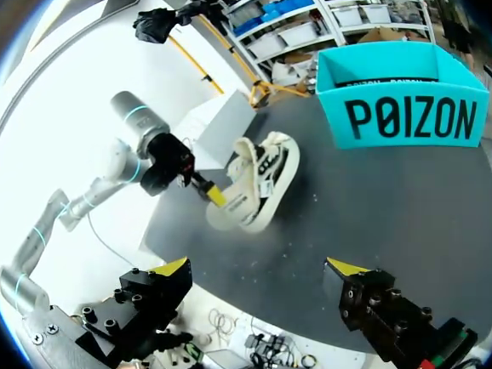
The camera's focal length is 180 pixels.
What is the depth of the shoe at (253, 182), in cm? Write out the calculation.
Physical size ≈ 13.3 cm
Endpoints: (227, 171), (283, 195)
Size in the image = √((283 - 227)² + (195 - 171)²) = 61 px
Depth = focal length × physical size / size in the image = 180 × 13.3 / 61 = 39.2 cm
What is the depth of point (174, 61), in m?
1.418
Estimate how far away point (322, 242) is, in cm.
30.4
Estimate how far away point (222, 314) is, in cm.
112.4
